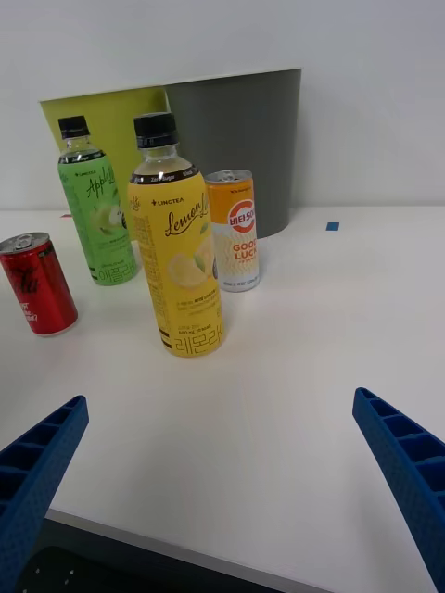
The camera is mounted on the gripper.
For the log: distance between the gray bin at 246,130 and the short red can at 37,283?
Roughly 32.4 cm in a straight line.
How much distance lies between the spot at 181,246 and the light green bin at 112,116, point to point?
About 34.2 cm.
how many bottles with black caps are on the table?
two
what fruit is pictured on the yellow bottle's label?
lemons
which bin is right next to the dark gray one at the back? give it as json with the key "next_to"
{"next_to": "yellow-green bin"}
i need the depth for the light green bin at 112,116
Its depth is about 51.8 cm.
